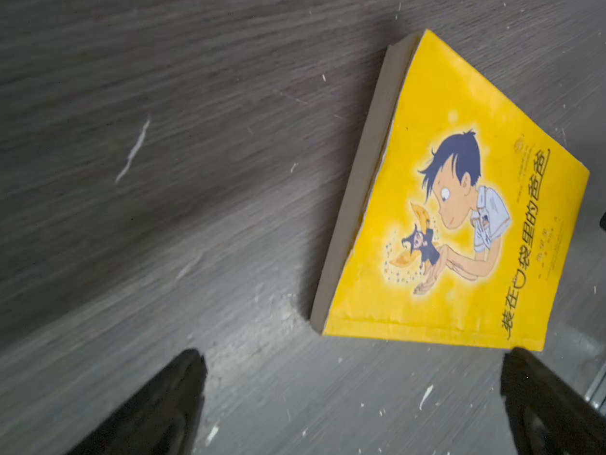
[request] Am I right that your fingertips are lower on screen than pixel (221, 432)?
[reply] no
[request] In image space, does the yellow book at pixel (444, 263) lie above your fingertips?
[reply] yes
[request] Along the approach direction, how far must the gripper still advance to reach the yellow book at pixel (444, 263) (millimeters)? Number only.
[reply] 86
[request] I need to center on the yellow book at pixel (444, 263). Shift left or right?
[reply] right
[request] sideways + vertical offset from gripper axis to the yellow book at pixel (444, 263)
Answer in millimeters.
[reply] right 55 and down 35
